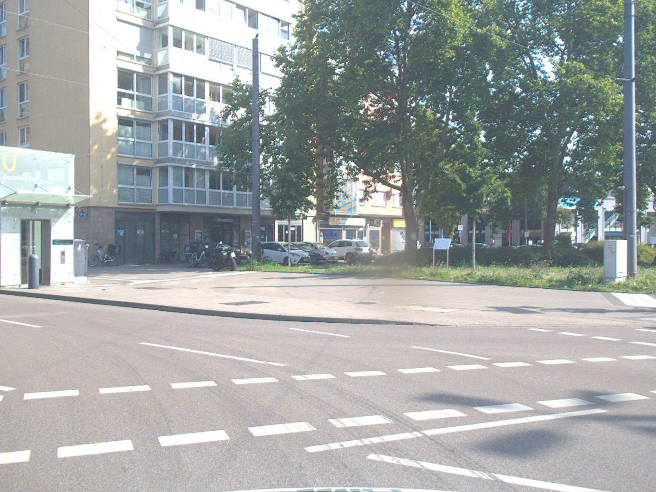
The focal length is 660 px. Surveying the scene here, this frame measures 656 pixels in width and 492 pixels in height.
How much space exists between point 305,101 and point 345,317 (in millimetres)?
24550

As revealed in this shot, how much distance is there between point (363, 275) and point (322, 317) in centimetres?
1044

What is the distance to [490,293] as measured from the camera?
16.9 metres

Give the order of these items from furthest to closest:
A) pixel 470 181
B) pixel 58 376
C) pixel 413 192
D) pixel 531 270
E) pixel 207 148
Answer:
1. pixel 207 148
2. pixel 413 192
3. pixel 470 181
4. pixel 531 270
5. pixel 58 376

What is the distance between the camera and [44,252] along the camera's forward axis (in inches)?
875

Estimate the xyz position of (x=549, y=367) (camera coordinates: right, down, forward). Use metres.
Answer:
(2.36, 1.23, 7.12)

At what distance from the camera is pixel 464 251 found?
30817 mm

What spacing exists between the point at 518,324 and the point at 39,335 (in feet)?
24.3

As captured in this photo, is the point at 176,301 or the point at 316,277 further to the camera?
the point at 316,277

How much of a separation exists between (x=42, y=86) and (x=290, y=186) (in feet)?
66.4

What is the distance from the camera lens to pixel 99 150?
37647 mm

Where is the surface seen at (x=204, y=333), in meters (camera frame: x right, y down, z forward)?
(-1.78, 1.20, 9.52)

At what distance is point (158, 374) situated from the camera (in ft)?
21.3

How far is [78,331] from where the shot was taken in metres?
9.31

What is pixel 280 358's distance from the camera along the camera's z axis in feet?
24.6

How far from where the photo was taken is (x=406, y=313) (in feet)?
41.6

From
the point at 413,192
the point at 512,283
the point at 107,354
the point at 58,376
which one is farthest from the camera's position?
the point at 413,192

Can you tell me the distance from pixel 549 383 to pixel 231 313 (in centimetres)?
715

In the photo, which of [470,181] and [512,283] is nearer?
[512,283]

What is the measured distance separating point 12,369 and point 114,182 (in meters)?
33.5

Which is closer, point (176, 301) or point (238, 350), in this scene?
point (238, 350)

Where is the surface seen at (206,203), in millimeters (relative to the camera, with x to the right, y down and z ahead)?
(-7795, -2572, 42180)

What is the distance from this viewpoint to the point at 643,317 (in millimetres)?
12663
